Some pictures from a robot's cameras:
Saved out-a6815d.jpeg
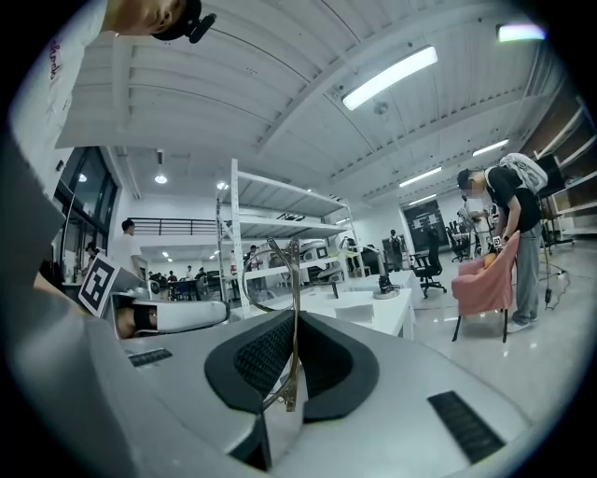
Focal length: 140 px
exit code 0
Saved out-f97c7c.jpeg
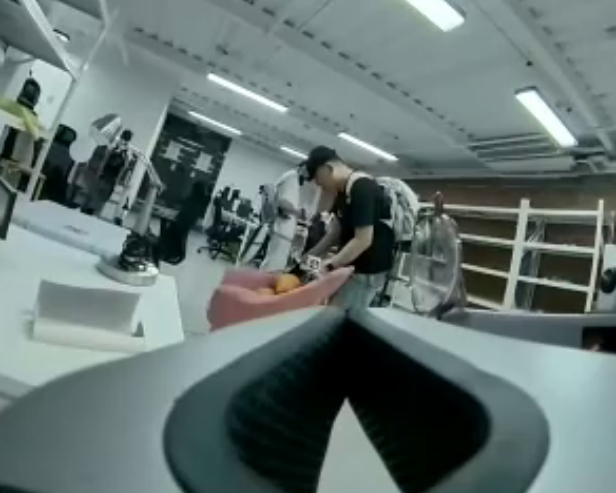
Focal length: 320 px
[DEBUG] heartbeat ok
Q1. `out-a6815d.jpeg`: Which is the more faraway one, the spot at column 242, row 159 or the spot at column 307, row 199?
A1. The spot at column 242, row 159

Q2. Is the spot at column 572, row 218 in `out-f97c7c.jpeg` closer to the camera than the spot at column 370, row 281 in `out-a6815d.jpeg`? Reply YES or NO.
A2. NO

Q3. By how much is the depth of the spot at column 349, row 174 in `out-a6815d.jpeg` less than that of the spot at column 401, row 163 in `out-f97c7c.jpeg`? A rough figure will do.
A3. 7ft

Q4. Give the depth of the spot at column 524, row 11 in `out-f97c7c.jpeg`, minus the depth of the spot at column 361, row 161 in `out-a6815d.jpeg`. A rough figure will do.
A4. -4ft

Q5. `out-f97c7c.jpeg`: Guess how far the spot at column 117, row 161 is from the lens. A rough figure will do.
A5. 14ft

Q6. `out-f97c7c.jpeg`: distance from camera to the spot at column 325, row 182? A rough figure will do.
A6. 6ft

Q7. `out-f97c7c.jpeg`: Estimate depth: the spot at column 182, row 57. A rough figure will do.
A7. 13ft

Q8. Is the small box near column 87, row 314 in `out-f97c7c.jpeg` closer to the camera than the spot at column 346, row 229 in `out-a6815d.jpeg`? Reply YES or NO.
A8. YES

